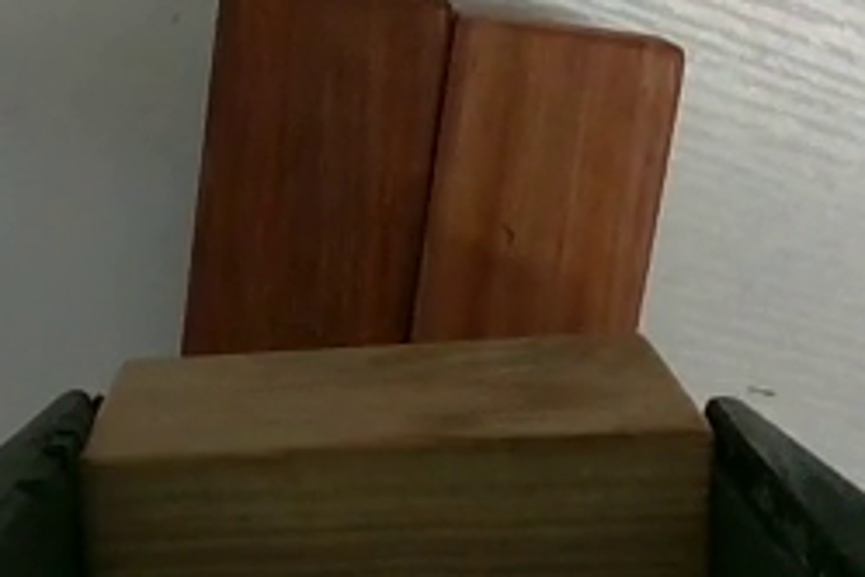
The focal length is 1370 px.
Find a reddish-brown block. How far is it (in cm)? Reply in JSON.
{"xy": [328, 71], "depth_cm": 17.0}
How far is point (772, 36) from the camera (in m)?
0.214
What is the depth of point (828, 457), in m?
0.230
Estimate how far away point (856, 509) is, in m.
0.108
